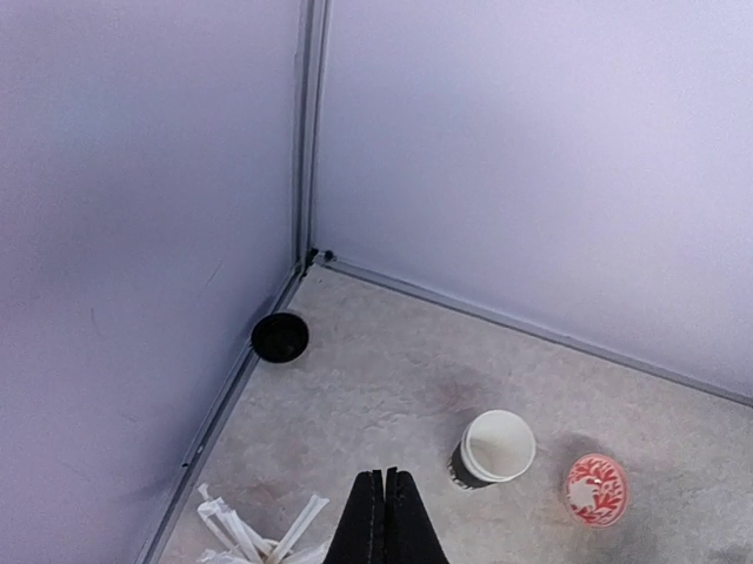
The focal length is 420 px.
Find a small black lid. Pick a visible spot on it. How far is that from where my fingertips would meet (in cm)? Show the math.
Where the fingertips would meet: pixel (382, 488), depth ≈ 9.4 cm
Small black lid: pixel (280, 337), depth ≈ 64.4 cm
Ahead = object depth - fingertip depth = 64.4 - 9.4 = 55.0 cm
Right of the fingertips ≈ -15.5 cm
Down from the fingertips ≈ 3.6 cm
Distance = sqrt(ahead^2 + right^2 + down^2) = sqrt(55.0^2 + (-15.5)^2 + 3.6^2) = 57.3 cm
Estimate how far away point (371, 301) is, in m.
0.72
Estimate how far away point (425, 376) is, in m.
0.64
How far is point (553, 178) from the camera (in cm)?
53.5
